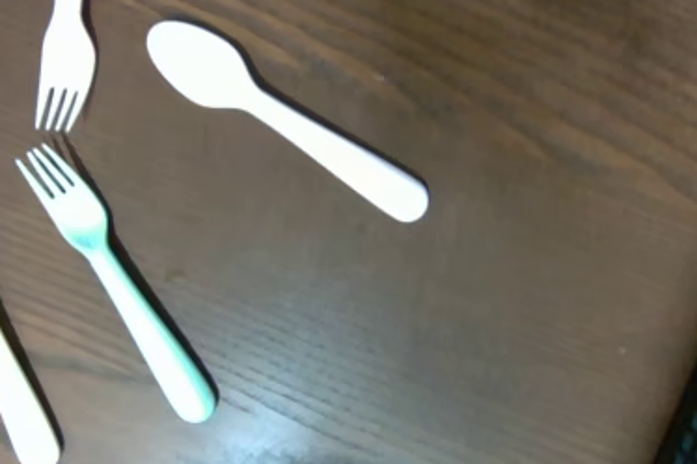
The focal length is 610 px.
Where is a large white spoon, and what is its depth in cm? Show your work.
Position in the image: (200, 62)
Edge pixels: (149, 31), (424, 214)
Size in the image = sqrt((424 - 149)^2 + (214 - 31)^2) = 330 px
Real size: about 16.6 cm
Depth = focal length * real size / size in the image = 610 * 16.6 / 330 = 30.7 cm
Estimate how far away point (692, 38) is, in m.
0.31
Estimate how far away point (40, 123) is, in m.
0.31
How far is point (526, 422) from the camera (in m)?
0.33
